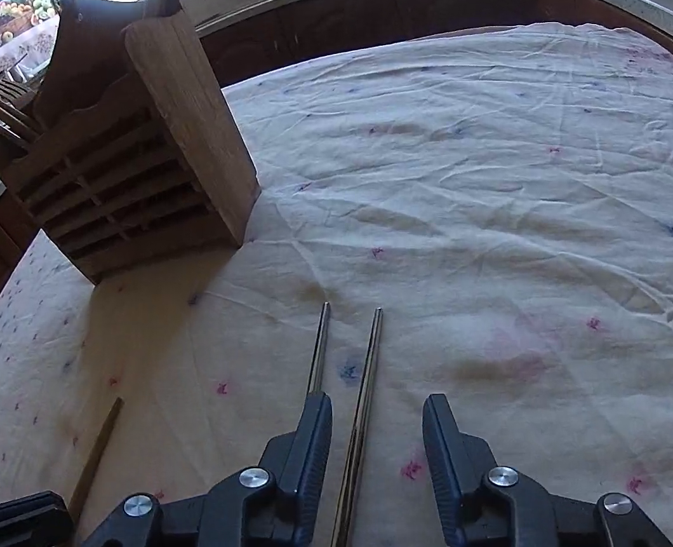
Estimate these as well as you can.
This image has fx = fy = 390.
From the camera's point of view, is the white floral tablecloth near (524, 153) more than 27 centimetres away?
nope

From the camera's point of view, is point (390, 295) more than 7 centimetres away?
yep

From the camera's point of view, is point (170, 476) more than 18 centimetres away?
nope

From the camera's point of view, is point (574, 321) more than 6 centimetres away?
yep

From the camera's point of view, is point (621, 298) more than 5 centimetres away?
yep

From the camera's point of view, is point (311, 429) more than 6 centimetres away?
yep

